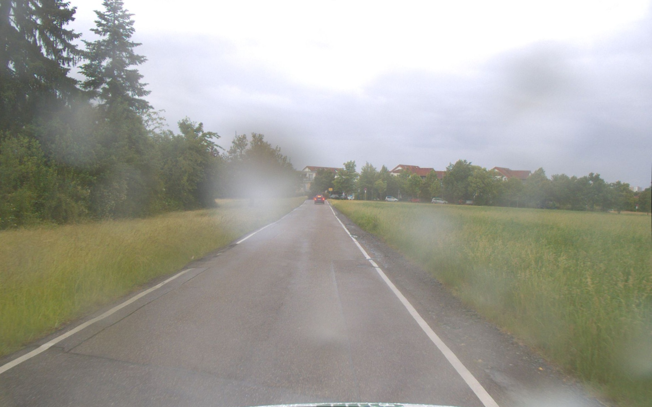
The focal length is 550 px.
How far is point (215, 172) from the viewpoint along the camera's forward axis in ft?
166

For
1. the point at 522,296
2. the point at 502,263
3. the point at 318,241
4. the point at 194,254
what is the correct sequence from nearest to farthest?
the point at 522,296 → the point at 502,263 → the point at 194,254 → the point at 318,241

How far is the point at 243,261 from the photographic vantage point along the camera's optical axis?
43.9ft

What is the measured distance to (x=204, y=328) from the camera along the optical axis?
6.45 metres

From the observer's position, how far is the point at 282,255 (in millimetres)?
14740

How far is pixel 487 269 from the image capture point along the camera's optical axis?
9258 millimetres

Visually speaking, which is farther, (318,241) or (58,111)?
(58,111)

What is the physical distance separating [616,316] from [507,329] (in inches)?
55.2

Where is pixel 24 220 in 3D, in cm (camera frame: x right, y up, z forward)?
(-1317, -84, 2356)

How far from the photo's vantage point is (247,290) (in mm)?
9085

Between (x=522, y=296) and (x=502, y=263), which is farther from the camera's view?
(x=502, y=263)

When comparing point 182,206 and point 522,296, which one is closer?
point 522,296

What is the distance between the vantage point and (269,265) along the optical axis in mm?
12695

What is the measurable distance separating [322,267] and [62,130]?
2222cm

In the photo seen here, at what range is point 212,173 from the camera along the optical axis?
50.0 metres

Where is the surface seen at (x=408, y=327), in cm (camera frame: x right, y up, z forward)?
(96, -151, 684)

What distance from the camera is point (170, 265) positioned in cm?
1254

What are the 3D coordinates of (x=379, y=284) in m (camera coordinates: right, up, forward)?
(0.90, -1.51, 10.38)

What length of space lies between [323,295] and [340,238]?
41.4 ft

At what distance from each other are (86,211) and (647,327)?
2800 cm

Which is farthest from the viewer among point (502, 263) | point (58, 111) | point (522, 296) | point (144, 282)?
point (58, 111)

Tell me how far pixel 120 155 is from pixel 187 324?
25.3 meters

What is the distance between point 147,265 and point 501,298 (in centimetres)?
727
